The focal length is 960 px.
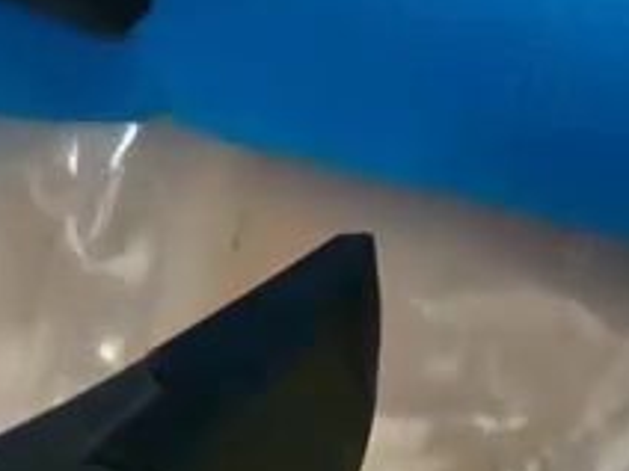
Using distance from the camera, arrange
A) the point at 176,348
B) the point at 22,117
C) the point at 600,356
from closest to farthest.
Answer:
the point at 176,348
the point at 600,356
the point at 22,117

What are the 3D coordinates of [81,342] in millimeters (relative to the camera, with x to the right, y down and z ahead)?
(-34, 16, 164)

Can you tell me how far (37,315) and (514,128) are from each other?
0.305ft

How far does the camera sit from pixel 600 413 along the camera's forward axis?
4.69 inches

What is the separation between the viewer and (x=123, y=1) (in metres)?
0.14

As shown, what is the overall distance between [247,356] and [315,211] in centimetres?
7.8

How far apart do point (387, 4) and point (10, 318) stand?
8.8cm

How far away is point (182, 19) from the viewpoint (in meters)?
0.14

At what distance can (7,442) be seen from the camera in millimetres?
69

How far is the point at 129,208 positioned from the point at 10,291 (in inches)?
0.92

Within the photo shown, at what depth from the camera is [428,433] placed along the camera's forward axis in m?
0.13

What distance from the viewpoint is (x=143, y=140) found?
177mm

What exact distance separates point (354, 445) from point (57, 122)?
110mm

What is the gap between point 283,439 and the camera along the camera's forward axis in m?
0.08

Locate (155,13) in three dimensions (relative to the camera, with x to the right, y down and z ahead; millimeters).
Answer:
(-22, -32, 143)

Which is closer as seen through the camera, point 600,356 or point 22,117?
point 600,356

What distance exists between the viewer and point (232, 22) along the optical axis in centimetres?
13.4

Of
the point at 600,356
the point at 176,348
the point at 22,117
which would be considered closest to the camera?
the point at 176,348

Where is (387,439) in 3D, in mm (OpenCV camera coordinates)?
(10, 27, 132)

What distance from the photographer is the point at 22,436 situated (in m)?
0.07

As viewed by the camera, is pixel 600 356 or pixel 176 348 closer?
pixel 176 348

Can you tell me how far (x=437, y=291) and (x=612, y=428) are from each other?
32mm
